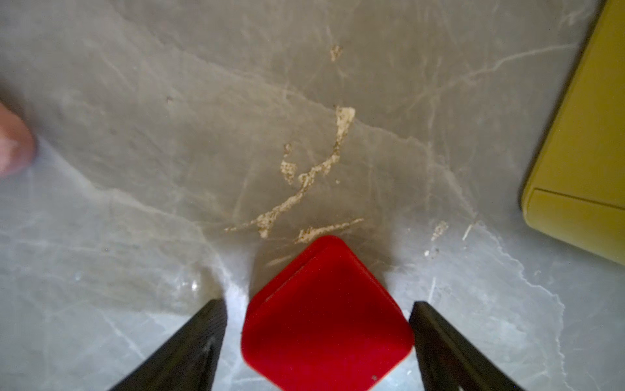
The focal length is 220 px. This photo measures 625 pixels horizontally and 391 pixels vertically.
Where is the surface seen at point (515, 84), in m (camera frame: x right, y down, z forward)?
(0.089, -0.043, 0.096)

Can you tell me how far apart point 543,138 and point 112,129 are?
0.182 m

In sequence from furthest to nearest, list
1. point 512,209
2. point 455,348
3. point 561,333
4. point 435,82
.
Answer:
1. point 561,333
2. point 512,209
3. point 435,82
4. point 455,348

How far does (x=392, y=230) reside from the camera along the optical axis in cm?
10.3

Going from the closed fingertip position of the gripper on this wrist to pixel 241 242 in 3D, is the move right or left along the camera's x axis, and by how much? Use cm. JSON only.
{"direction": "left", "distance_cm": 3.1}

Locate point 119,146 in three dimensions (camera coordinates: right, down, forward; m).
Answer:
(-0.068, -0.014, 0.076)

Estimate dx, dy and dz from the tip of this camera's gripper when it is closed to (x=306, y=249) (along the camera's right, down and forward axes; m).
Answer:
(-0.004, -0.026, 0.001)

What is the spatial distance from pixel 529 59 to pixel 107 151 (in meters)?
0.171

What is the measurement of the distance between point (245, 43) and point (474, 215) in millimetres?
124

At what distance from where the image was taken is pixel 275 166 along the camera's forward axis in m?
0.087

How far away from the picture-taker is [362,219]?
0.099m

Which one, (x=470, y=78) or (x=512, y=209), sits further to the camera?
(x=512, y=209)

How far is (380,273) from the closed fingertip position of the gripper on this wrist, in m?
0.037

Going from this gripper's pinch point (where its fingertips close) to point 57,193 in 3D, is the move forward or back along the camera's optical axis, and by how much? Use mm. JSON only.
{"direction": "back", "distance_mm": 19}

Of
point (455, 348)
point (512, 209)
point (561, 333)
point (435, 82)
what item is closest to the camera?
point (455, 348)

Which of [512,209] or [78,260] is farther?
[512,209]

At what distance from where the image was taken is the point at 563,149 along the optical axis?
0.311 feet

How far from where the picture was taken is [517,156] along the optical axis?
10.5 cm

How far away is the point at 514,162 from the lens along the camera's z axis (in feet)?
0.347

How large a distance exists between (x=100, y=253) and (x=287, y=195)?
0.074m

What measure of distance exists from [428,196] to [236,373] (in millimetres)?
123

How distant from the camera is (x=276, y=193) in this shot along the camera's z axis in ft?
0.294

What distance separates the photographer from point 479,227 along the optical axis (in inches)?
4.40

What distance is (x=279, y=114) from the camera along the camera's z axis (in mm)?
82

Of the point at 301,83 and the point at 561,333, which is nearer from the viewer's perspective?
the point at 301,83

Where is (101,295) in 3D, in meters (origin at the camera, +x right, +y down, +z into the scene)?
(-0.085, 0.040, 0.087)

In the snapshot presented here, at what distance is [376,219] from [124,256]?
0.343 ft
